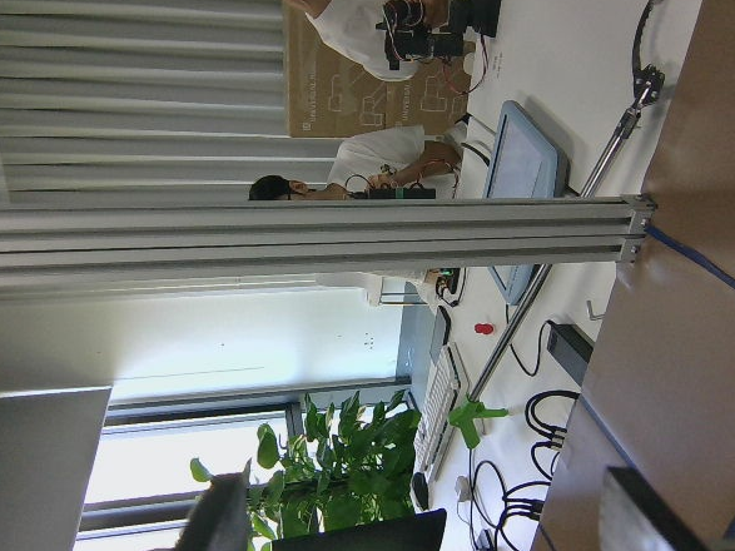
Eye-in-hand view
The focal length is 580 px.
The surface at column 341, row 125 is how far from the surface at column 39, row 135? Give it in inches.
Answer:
It's about 66.3 in.
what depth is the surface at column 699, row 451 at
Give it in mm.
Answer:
About 533 mm from the camera.
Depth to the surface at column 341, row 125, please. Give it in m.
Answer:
The camera is 2.937 m from the surface at column 341, row 125.
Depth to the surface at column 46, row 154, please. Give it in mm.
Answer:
Roughly 3250 mm.
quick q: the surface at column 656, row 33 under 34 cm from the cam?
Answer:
No
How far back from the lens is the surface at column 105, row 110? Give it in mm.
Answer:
Roughly 3205 mm.
